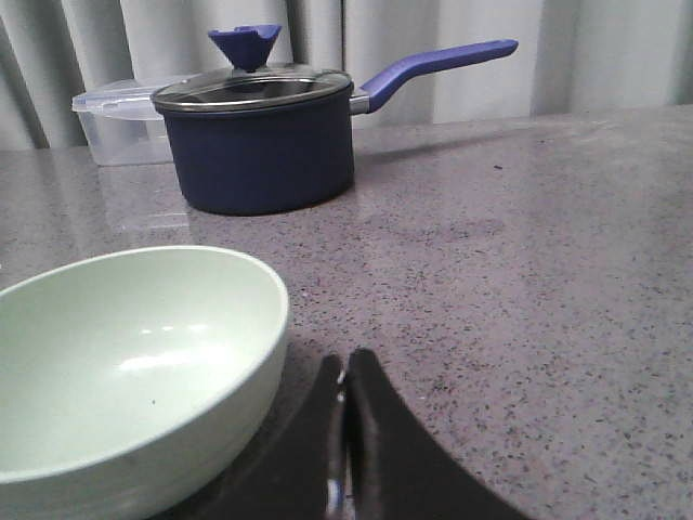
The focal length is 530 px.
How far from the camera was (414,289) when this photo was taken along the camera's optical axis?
0.308 m

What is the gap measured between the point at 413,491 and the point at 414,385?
174mm

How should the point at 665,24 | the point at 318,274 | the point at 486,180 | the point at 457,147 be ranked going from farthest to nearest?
the point at 665,24 > the point at 457,147 > the point at 486,180 > the point at 318,274

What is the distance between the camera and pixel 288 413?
22.9 cm

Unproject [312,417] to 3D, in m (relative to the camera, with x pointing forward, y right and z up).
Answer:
(0.085, -0.005, -0.027)

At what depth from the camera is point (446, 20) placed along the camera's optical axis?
1.997 feet

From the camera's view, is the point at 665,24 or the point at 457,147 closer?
the point at 457,147

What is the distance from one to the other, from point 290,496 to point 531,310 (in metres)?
0.239

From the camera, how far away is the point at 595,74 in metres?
0.632

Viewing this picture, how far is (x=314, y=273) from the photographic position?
1.106 feet

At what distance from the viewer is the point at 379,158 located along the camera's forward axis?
549mm

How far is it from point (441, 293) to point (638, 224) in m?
0.158

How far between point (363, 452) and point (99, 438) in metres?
0.180

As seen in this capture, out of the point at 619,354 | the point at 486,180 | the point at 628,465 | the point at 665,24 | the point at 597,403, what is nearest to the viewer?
the point at 628,465

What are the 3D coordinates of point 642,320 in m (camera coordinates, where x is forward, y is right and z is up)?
(0.263, 0.147, -0.036)

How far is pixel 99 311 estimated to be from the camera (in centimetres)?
25.1

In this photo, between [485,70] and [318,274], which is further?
[485,70]

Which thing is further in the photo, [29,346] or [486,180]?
[486,180]

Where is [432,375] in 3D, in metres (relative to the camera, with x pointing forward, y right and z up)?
(0.240, 0.040, -0.057)

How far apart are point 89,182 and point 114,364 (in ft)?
1.223

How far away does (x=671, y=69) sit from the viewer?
2.050ft

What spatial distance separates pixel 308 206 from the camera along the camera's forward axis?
44.3 cm

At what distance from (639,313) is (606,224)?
0.111 m
